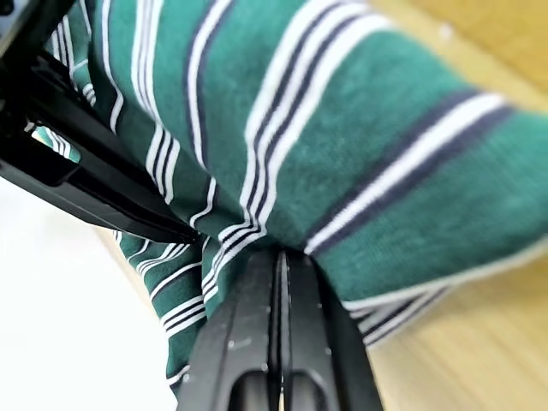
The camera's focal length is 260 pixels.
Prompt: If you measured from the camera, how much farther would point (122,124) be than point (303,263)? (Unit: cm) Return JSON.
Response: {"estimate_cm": 3.8}

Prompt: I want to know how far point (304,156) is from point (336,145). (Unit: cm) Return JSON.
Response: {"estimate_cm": 0.8}

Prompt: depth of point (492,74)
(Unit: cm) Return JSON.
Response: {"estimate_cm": 5.6}

